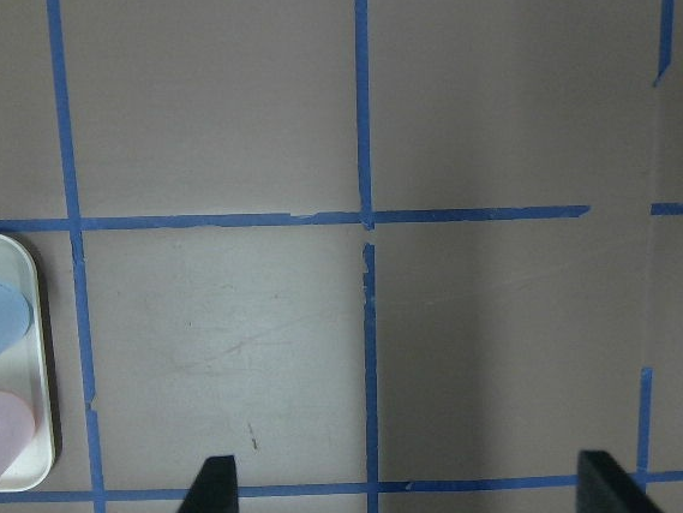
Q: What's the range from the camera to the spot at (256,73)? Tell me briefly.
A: Depth: 445 mm.
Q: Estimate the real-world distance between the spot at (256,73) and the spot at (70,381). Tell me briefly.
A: Roughly 302 mm in a straight line.
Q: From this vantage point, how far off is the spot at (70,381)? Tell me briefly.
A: 481 mm or so.
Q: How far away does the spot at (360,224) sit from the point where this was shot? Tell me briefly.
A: About 460 mm.
